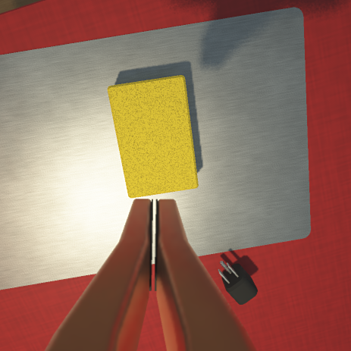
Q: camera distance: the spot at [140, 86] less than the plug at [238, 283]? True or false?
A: True
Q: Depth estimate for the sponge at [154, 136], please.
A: 10.0 inches
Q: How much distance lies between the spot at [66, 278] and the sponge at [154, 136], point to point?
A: 8.3 inches
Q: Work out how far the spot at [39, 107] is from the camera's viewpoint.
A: 10.7 inches
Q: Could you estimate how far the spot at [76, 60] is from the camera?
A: 10.3 inches
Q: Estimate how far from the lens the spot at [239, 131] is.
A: 11.5 inches
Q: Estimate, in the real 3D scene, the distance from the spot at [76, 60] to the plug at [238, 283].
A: 11.5 inches
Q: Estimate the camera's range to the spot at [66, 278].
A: 13.0 inches
